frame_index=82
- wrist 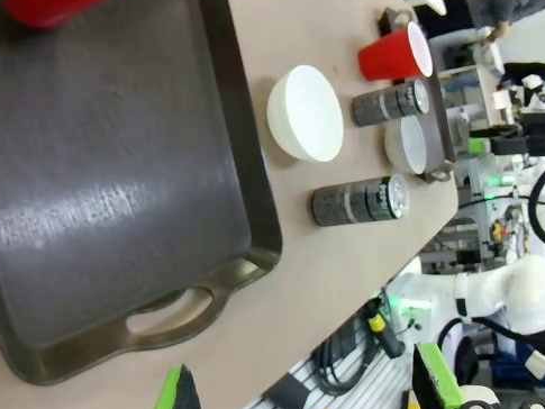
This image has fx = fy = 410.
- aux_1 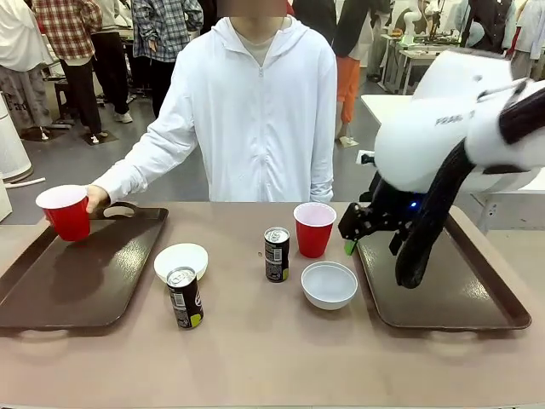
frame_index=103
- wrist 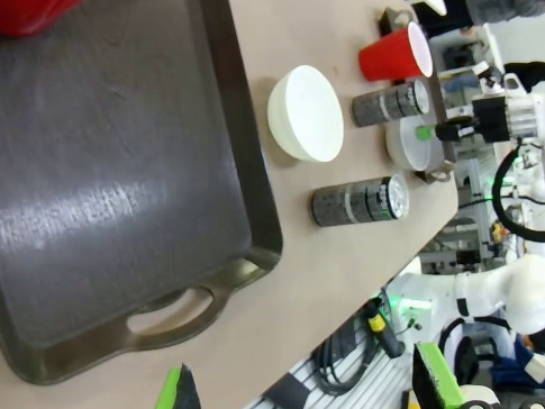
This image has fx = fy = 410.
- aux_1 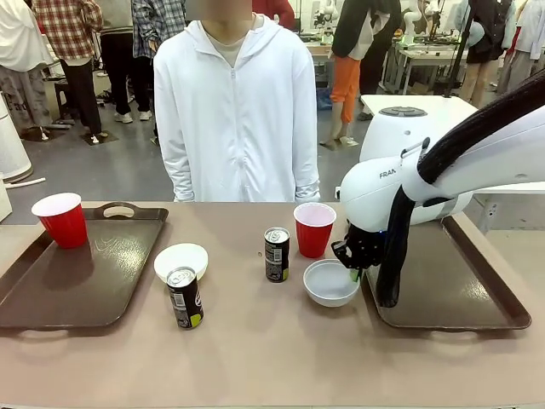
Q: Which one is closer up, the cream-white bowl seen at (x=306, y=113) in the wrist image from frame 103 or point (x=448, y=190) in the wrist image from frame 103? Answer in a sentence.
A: Comparing the cream-white bowl seen at (x=306, y=113) in the wrist image from frame 103 and point (x=448, y=190) in the wrist image from frame 103, the smaller distance from the camera belongs to the cream-white bowl seen at (x=306, y=113) in the wrist image from frame 103.
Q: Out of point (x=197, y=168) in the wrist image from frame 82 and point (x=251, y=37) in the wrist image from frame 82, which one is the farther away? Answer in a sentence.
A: Comparing point (x=251, y=37) in the wrist image from frame 82 and point (x=197, y=168) in the wrist image from frame 82, the more distant object is point (x=251, y=37) in the wrist image from frame 82.
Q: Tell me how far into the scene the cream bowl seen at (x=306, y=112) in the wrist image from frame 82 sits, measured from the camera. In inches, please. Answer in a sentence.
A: The cream bowl seen at (x=306, y=112) in the wrist image from frame 82 has a depth from the camera of 17.2 inches.
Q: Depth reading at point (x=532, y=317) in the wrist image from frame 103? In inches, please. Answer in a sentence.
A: As far as I can tell, point (x=532, y=317) in the wrist image from frame 103 is 28.8 inches from the camera.
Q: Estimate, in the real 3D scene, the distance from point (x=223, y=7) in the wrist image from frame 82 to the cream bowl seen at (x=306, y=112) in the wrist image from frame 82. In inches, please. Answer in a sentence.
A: Measured in 3D, the distance from point (x=223, y=7) in the wrist image from frame 82 to the cream bowl seen at (x=306, y=112) in the wrist image from frame 82 is 5.7 inches.
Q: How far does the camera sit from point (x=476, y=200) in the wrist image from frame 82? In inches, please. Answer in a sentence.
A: The camera sees point (x=476, y=200) in the wrist image from frame 82 at a depth of 86.4 inches.
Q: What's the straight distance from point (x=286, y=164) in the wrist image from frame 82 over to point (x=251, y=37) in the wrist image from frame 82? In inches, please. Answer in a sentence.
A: Point (x=251, y=37) in the wrist image from frame 82 lies at a distance from point (x=286, y=164) in the wrist image from frame 82 of about 6.2 inches.
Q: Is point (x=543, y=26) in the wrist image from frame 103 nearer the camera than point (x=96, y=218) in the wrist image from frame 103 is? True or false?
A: false
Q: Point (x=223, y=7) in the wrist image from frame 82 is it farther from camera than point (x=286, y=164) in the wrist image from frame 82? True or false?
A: false
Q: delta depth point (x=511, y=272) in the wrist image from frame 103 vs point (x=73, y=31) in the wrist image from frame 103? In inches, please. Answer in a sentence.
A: The front-to-back separation from point (x=73, y=31) in the wrist image from frame 103 back to point (x=511, y=272) in the wrist image from frame 103 is 22.8 inches.
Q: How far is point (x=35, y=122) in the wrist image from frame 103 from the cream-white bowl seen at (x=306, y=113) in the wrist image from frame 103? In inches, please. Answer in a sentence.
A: The Euclidean distance from point (x=35, y=122) in the wrist image from frame 103 to the cream-white bowl seen at (x=306, y=113) in the wrist image from frame 103 measures 11.0 inches.
